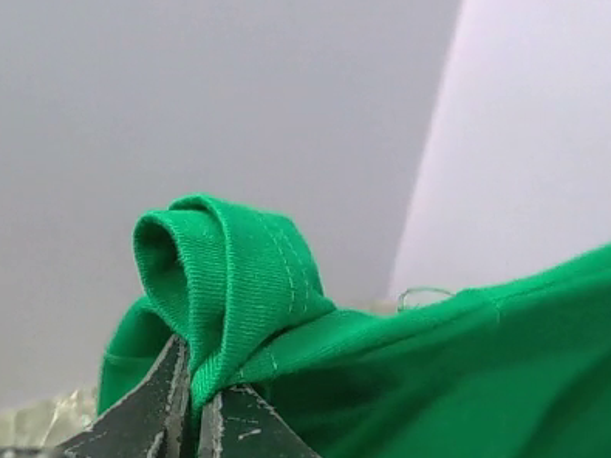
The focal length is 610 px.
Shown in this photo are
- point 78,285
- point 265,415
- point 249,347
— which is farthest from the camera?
point 78,285

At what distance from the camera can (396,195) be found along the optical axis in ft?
3.94

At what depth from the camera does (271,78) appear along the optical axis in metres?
0.91

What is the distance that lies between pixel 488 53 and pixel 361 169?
27.3cm

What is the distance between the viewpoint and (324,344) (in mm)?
133

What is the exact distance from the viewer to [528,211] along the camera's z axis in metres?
1.03

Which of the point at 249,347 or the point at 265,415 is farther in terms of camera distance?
the point at 249,347

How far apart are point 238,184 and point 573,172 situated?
19.87 inches

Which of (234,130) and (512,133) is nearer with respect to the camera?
(234,130)

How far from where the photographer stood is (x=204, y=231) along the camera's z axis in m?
0.13

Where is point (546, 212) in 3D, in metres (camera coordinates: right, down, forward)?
(0.378, -0.023, 1.011)

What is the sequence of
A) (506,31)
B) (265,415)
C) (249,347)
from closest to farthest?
(265,415) < (249,347) < (506,31)

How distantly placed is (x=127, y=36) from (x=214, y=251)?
0.71 meters

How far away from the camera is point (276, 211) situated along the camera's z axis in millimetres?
1030

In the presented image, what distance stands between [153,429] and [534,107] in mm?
1013

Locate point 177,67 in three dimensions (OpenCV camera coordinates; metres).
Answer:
(-0.172, -0.215, 0.812)

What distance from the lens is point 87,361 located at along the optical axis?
0.93 metres

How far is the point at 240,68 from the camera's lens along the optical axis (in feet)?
2.86

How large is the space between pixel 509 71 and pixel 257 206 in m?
0.45

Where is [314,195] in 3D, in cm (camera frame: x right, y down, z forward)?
(1.4, -5.6, 107.1)

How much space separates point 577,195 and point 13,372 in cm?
89.3

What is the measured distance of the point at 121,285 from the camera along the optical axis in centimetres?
90.8
